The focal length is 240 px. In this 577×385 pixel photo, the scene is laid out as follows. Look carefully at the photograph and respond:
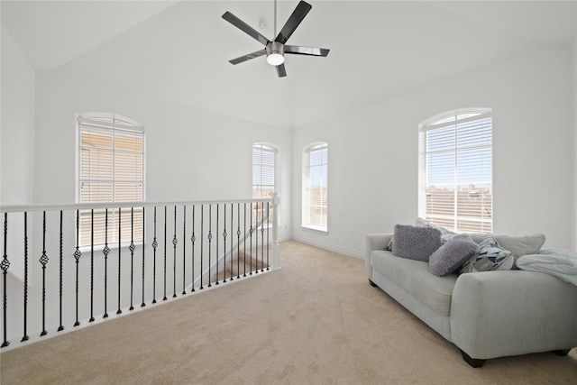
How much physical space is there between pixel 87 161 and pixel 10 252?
1.58 meters

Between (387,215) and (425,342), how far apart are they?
240 cm

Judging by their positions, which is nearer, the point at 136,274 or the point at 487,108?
the point at 487,108

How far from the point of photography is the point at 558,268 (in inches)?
69.1

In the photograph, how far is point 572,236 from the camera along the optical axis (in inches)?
100

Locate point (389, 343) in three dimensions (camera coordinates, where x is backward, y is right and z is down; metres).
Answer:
(-2.00, 0.83, 1.23)

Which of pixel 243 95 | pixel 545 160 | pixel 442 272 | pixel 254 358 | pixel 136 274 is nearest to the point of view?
pixel 254 358

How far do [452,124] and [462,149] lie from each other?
404 millimetres

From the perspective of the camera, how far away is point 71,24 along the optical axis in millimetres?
2406

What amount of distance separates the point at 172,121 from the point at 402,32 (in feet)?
12.5

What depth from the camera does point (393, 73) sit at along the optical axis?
3750mm

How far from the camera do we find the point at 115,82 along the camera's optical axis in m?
3.75

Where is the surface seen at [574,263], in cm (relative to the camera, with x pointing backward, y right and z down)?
(-170, 199, 49)

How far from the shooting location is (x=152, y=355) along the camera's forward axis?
5.94ft

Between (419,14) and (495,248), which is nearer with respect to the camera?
(495,248)

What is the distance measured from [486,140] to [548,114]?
0.60 meters

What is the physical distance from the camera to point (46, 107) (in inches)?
129

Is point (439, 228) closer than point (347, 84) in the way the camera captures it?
Yes

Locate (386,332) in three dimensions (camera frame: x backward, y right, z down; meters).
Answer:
(-2.15, 0.86, 1.23)

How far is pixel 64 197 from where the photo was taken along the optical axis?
340 centimetres

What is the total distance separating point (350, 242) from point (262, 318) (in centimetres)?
284

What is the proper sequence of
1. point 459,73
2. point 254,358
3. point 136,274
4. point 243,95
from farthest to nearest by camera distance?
1. point 243,95
2. point 136,274
3. point 459,73
4. point 254,358

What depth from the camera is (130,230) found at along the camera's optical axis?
13.4 feet
